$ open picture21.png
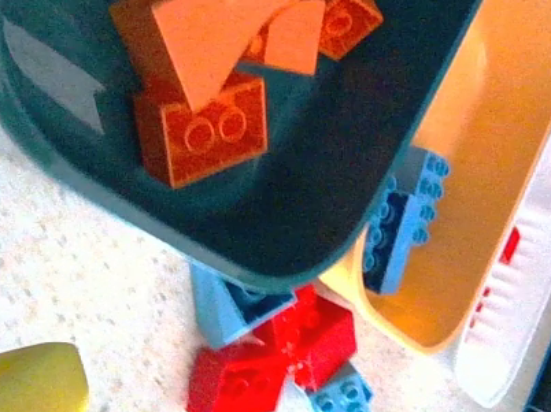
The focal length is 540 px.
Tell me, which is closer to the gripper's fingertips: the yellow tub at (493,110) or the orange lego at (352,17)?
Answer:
orange lego
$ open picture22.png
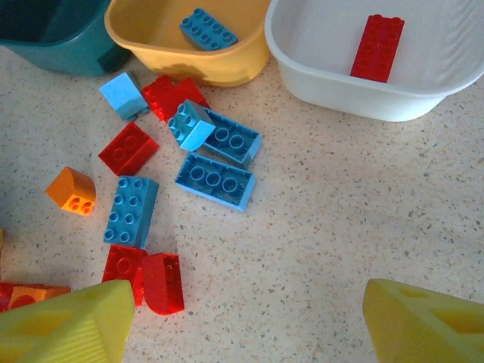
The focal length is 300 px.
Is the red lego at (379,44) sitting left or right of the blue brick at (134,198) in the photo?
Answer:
right
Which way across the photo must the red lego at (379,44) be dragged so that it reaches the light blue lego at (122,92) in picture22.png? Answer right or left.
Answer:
left
